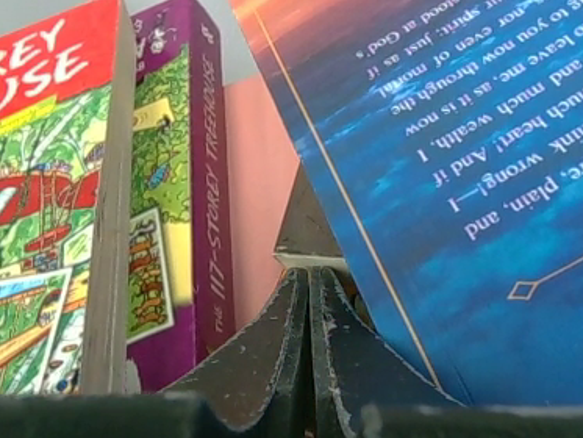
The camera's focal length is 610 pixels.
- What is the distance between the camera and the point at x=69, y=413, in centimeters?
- roughly 3.4 cm
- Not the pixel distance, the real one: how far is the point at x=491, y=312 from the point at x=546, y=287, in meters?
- roughly 0.010 m
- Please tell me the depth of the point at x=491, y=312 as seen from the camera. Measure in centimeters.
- roughly 10.1 cm
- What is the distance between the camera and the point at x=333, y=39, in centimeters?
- roughly 14.5 cm
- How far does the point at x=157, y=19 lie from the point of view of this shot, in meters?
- roughly 0.219 m
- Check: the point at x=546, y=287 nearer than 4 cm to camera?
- no
